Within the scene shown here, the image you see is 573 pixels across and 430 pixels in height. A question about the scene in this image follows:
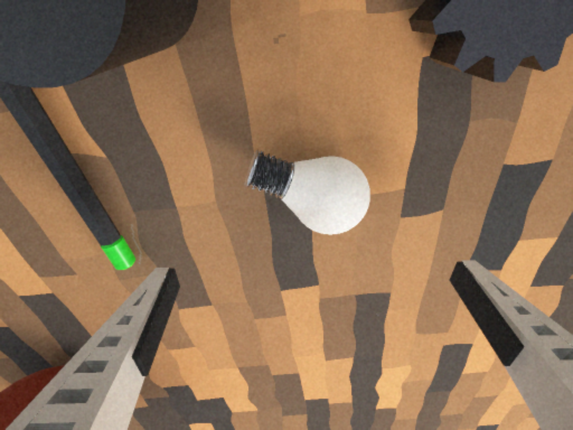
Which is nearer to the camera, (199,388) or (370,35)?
(370,35)

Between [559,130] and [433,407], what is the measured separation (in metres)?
0.203

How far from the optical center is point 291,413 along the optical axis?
0.213 m

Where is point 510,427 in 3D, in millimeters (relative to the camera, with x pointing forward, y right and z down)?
(240, 181, 171)

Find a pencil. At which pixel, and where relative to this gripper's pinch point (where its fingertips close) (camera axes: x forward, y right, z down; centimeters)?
(65,170), offset (-0.3, -7.9, -3.3)

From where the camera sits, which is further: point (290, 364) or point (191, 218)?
point (290, 364)

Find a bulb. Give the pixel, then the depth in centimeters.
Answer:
(315, 189), 8.4 centimeters

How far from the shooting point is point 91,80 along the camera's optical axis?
0.278 ft

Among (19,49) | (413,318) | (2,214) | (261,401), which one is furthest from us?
(261,401)

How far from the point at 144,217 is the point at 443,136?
110mm

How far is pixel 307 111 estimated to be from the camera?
9.2cm

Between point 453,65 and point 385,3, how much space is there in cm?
2.4

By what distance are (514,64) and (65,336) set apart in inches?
8.35

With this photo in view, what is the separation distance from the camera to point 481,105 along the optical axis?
93 mm

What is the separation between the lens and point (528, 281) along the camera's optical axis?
0.140 metres

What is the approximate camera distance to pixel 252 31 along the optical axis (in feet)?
0.261

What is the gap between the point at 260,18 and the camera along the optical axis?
0.078 metres

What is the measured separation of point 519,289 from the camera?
14.3 cm

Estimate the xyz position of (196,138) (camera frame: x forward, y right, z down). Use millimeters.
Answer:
(96, -29, -25)
